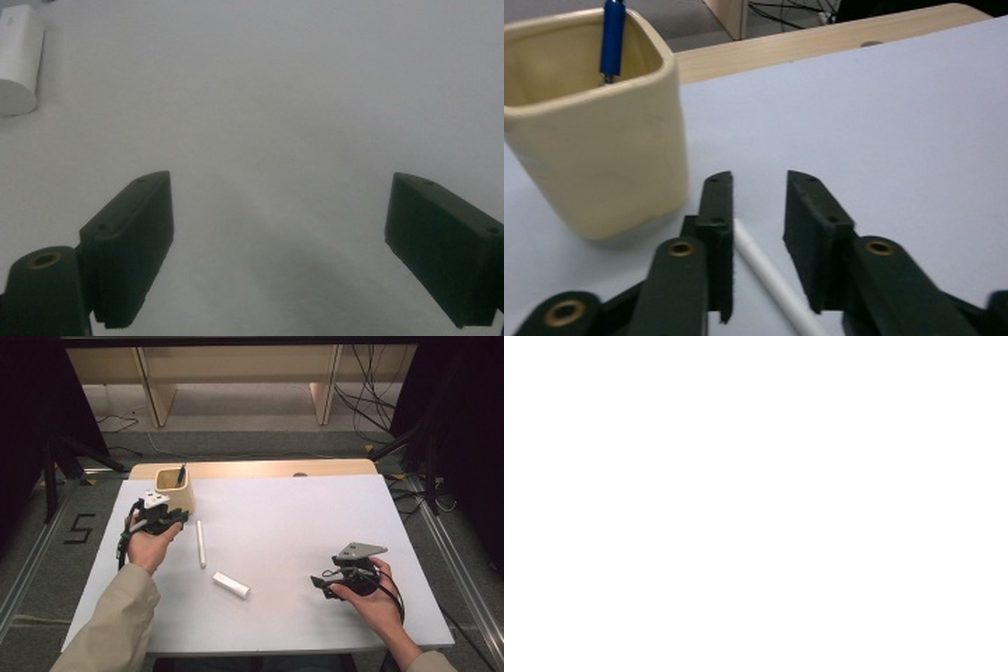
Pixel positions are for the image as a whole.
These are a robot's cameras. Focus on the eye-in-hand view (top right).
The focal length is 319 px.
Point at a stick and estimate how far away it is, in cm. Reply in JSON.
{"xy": [774, 282], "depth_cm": 19.3}
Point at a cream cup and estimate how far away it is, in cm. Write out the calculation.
Pixel: (580, 125)
Edge pixels: (504, 140), (680, 109)
Apparent span = √((680 - 504)² + (140 - 109)²) = 179 px
Actual span ≈ 7.9 cm
Distance from the camera = focal length · actual span / apparent span = 319 · 7.9 / 179 = 14.1 cm
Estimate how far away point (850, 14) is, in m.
1.39
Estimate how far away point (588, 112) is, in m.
0.14
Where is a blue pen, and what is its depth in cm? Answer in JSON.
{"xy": [611, 38], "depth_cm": 17.0}
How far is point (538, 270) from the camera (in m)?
0.20
